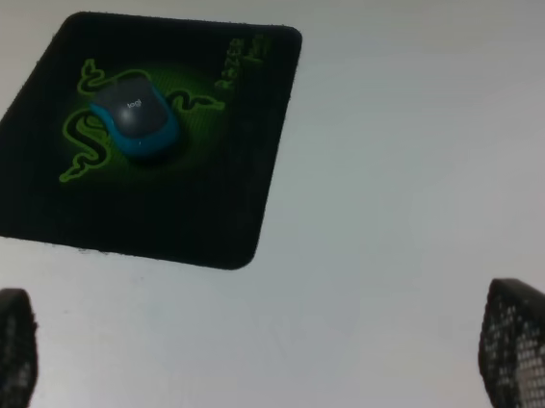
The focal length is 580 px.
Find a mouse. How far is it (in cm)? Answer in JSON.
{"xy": [137, 114], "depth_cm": 46.5}
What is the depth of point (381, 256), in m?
0.412
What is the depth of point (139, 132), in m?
0.463
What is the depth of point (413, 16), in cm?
57.2
